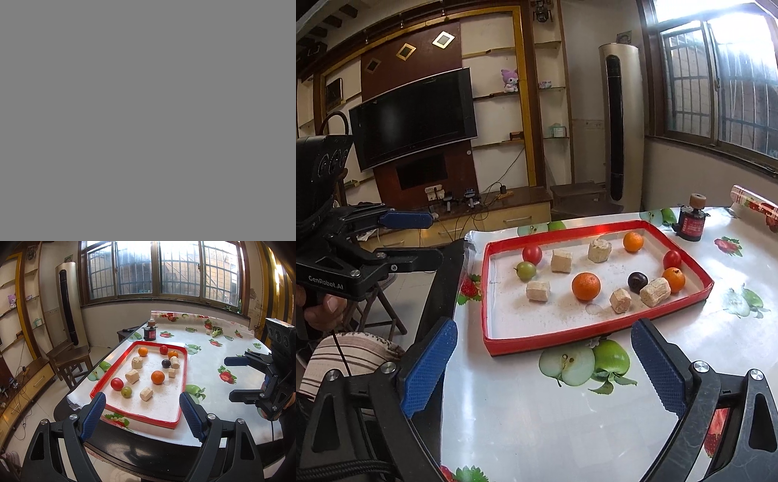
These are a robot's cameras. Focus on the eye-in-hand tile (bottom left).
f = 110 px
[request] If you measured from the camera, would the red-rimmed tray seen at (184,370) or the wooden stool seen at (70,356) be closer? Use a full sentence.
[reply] Out of the red-rimmed tray seen at (184,370) and the wooden stool seen at (70,356), closest to the camera is the red-rimmed tray.
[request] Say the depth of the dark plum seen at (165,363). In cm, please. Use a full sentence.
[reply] The distance from the camera to the dark plum seen at (165,363) is 34.5 cm.
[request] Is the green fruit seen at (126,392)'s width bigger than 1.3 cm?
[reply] yes
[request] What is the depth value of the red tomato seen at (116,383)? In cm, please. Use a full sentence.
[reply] The distance from the camera to the red tomato seen at (116,383) is 27.5 cm.
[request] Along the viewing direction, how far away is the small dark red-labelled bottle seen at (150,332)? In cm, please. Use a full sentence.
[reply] The small dark red-labelled bottle seen at (150,332) sits 50.3 cm from the camera.
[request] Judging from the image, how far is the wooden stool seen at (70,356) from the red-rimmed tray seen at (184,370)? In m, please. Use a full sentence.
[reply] distance from the wooden stool seen at (70,356) to the red-rimmed tray seen at (184,370) is roughly 1.126 m
